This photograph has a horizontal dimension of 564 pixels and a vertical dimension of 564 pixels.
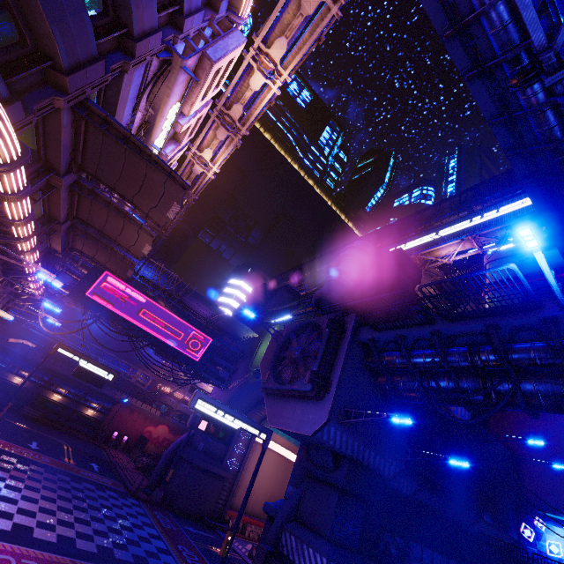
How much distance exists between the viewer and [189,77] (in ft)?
42.8

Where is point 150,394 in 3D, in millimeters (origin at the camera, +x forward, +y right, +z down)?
(49750, -23243, 19822)

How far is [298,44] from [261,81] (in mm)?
2926

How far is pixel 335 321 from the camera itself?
47.7 feet

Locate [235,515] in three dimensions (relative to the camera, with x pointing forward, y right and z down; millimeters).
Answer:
(27750, -4553, 23024)

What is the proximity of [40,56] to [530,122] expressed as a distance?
1519cm

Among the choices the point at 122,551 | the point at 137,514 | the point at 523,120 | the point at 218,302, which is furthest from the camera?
the point at 218,302

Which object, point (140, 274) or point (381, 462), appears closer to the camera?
point (381, 462)

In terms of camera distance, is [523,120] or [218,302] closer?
[523,120]

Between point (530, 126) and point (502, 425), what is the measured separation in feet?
81.7

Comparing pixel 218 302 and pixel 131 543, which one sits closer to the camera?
pixel 131 543

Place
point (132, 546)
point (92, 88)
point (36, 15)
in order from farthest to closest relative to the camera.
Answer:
point (132, 546) > point (92, 88) > point (36, 15)

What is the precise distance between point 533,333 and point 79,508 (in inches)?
954

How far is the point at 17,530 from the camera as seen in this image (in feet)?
38.0

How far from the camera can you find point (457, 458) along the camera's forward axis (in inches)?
474

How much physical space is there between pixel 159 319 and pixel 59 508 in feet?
50.1

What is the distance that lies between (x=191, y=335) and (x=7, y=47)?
25083 mm

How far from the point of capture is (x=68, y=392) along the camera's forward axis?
40.3 metres

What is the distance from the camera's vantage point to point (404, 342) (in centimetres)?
1300

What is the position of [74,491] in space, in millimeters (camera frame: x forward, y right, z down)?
(18516, -13626, 13742)

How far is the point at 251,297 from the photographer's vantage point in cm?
3766

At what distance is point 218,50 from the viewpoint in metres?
12.6

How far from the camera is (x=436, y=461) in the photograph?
57.2ft
